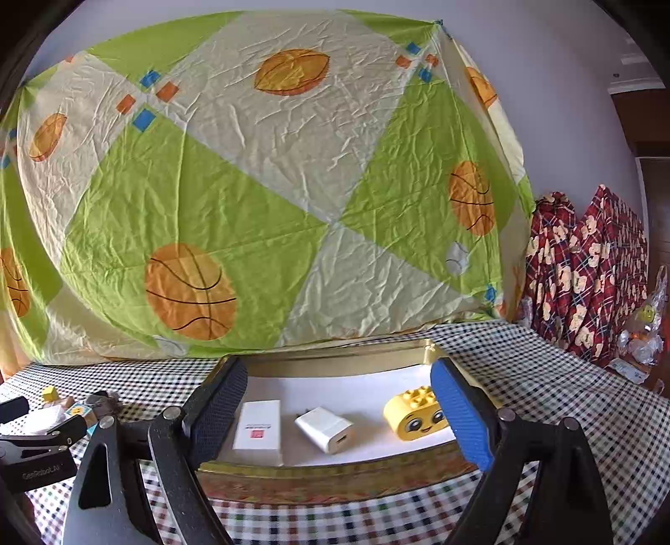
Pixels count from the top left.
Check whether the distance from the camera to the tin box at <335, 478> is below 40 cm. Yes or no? yes
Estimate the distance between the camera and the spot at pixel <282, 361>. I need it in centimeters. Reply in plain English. About 32.9 cm from the camera.
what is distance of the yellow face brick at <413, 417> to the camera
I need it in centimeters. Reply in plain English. Estimated at 20.0 cm.
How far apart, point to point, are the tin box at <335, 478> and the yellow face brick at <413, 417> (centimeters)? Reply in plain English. roughly 9.0 cm
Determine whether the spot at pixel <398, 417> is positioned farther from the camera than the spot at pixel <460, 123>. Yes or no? no
